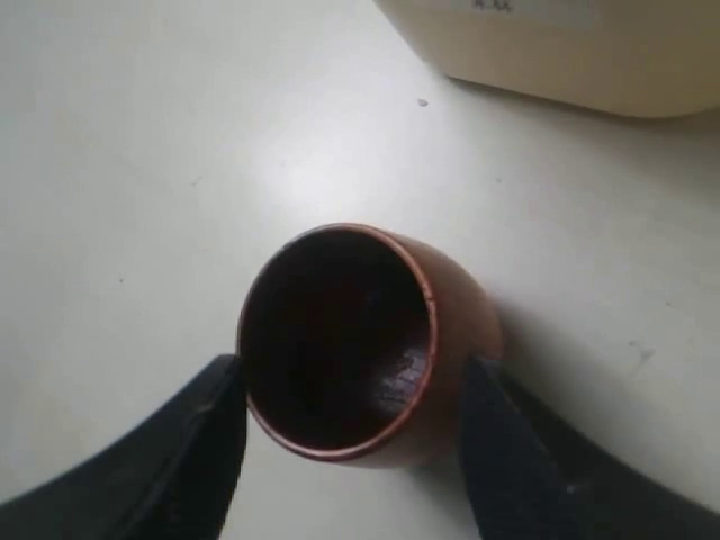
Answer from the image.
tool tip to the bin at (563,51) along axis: 8.3 cm
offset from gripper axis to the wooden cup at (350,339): 0.1 cm to the left, 3.6 cm down
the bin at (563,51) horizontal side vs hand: right
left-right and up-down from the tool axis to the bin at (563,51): 6.6 cm to the right, 6.8 cm up
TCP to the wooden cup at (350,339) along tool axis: 8.6 cm
